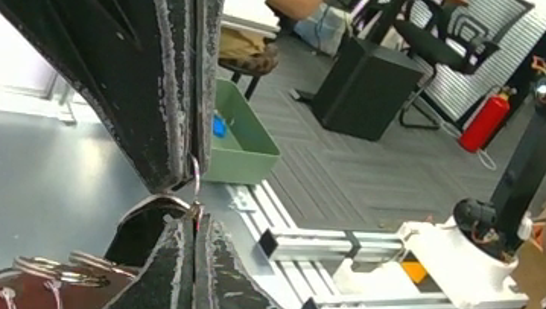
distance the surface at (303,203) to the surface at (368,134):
1.04 m.
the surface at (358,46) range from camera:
3.36 m.
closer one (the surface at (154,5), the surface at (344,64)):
The surface at (154,5).
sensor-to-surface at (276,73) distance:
3.66 m.
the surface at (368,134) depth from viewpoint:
3.55 m.
